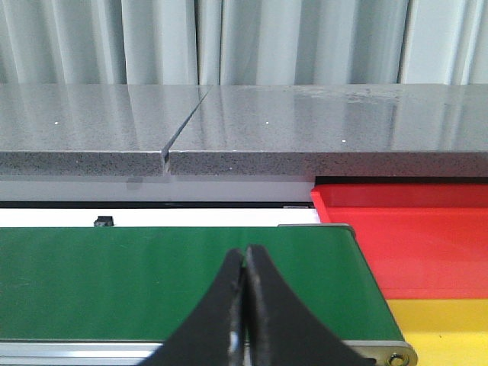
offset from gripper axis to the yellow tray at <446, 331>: right 18.1 cm; down 18.3 cm
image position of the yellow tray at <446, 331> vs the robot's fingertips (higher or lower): lower
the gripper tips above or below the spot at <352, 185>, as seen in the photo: below
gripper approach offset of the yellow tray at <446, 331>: 17.5 cm
